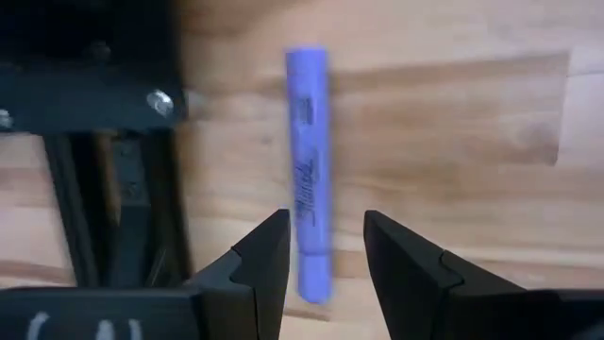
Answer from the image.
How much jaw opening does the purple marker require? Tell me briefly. 0.7 in or so.
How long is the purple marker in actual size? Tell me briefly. Around 4.7 in, longest side.
